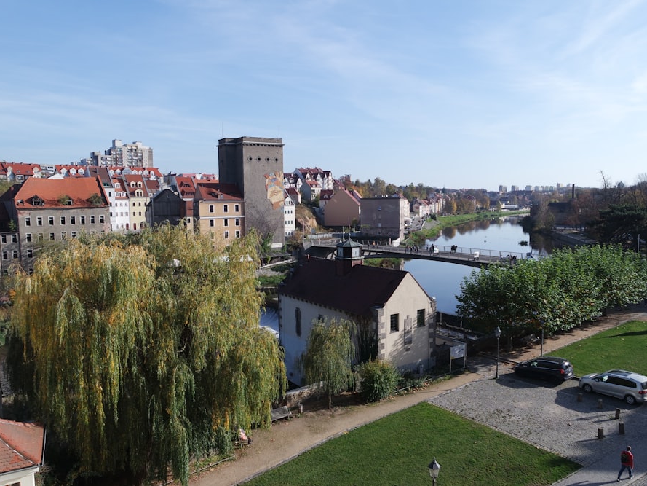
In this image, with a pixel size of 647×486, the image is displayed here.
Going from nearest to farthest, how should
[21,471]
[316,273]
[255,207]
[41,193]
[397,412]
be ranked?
[21,471], [397,412], [316,273], [41,193], [255,207]

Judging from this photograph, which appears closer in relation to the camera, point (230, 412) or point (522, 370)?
point (230, 412)

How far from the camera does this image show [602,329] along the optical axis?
31135 millimetres

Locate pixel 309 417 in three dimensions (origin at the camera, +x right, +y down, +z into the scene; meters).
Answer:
(-0.58, 7.37, 20.69)

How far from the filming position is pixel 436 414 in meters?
20.1

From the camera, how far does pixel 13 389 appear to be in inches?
695

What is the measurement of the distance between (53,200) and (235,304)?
51311 millimetres

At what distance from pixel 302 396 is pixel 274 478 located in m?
6.26

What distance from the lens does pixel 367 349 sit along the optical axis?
24.4 metres

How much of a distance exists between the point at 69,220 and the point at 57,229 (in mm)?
1746

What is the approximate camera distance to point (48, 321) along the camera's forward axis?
1369 centimetres

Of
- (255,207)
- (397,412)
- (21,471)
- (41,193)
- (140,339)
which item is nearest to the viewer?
(21,471)

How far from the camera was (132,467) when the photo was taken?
1475 cm

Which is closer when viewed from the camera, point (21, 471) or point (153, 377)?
point (21, 471)

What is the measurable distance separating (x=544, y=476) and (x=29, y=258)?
5708cm

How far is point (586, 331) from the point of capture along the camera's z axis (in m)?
31.0

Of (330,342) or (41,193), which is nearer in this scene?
(330,342)

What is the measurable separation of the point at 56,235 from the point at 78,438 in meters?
50.4

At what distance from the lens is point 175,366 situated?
14720 millimetres

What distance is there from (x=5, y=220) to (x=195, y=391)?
53.3 meters

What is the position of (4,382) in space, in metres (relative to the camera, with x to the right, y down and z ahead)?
(-17.30, 7.53, 26.52)

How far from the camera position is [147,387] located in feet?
48.5

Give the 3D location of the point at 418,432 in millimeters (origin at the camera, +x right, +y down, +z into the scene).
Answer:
(3634, 7211, 18595)
